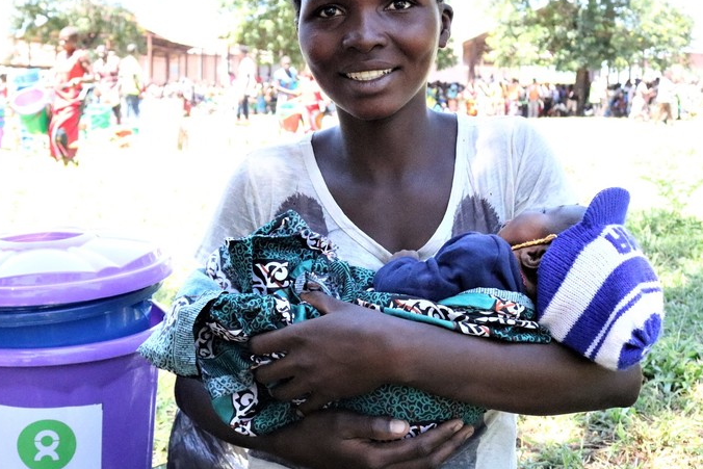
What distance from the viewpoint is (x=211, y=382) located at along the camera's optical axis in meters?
1.25

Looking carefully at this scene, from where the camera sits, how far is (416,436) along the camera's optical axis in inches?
49.7

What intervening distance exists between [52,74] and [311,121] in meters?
4.32

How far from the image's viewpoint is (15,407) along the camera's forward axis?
1.77 m

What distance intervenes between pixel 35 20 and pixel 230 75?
9.40 meters

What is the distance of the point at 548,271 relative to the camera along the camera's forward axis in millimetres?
1215

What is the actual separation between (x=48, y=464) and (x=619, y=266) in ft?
4.27

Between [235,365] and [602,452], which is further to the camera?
[602,452]

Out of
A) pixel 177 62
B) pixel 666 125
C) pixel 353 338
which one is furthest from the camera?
pixel 177 62

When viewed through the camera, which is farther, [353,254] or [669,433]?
[669,433]

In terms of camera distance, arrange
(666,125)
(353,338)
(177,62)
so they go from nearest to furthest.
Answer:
(353,338) → (666,125) → (177,62)

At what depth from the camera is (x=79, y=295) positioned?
1.73 meters

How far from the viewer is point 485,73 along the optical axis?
4197 centimetres

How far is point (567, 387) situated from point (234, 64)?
39.1 metres

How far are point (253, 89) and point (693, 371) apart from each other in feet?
66.3

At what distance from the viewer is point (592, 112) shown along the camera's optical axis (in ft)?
102

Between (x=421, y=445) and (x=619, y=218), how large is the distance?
44 centimetres

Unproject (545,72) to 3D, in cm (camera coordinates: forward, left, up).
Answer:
(4170, -930, 781)

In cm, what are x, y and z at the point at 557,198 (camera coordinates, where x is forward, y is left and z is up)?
(149, -35, 6)

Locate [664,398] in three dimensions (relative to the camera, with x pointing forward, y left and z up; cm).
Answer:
(287, -103, -55)

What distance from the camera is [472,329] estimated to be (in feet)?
4.00

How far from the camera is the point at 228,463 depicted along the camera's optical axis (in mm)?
1935

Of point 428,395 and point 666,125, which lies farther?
point 666,125
